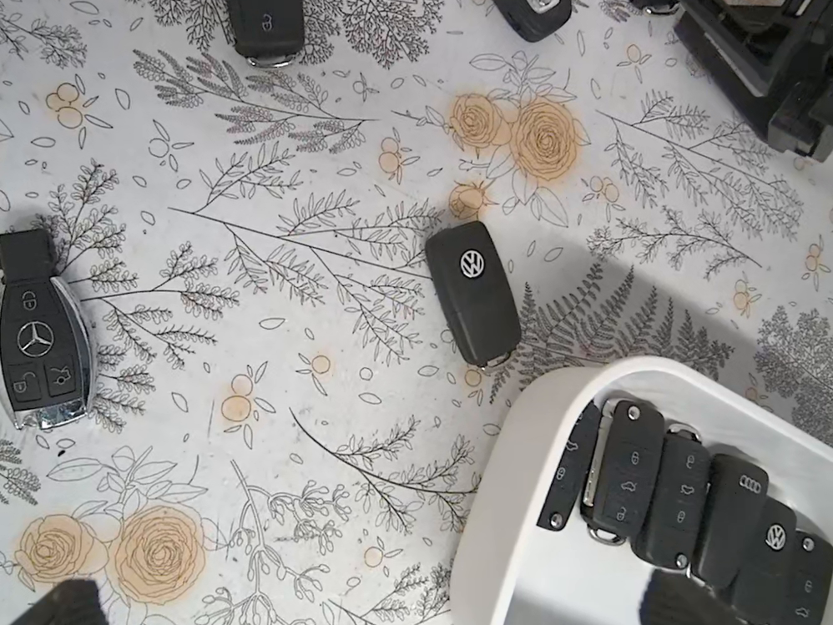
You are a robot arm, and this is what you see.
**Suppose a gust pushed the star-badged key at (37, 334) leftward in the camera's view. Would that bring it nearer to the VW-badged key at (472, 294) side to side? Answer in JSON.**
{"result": "no"}

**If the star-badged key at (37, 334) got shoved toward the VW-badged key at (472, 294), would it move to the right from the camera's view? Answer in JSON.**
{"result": "yes"}

